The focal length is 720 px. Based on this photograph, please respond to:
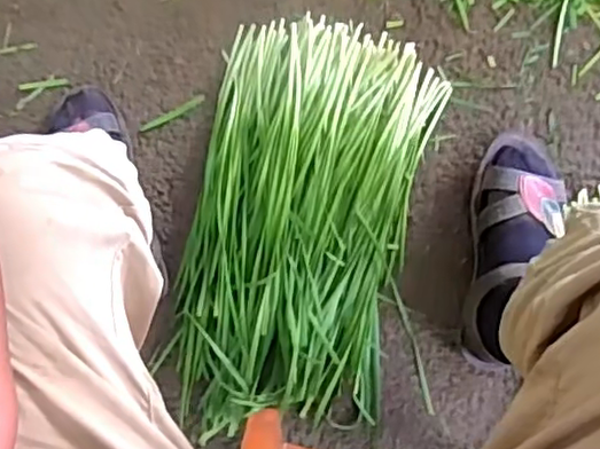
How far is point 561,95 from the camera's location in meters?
0.762

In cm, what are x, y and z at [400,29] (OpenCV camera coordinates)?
(10.6, -20.6, 76.0)

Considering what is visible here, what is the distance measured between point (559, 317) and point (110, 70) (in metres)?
0.535

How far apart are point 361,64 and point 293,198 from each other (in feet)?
0.494

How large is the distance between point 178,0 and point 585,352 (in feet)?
1.836

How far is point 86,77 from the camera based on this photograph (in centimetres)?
76.6

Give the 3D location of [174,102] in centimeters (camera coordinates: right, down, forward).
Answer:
(-13.4, -13.1, 76.6)

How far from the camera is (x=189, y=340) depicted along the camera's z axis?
751mm

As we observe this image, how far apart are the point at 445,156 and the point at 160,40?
0.329 metres

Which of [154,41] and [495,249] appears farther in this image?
[154,41]

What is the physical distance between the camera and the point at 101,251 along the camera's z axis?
0.369 metres

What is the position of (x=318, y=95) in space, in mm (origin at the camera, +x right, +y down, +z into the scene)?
(18, -128, 711)

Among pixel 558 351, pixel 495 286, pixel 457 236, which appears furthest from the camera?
pixel 457 236

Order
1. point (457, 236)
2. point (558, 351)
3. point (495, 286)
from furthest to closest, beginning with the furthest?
point (457, 236) > point (495, 286) > point (558, 351)

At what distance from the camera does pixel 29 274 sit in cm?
31.8

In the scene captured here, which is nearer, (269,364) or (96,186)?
(96,186)

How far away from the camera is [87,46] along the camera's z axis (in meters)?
0.766

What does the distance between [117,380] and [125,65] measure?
0.491 m

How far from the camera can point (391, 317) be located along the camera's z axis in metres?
0.762

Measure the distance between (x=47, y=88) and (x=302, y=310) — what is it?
362 millimetres

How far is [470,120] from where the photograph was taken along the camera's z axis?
764mm

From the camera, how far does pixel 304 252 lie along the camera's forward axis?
2.367 ft
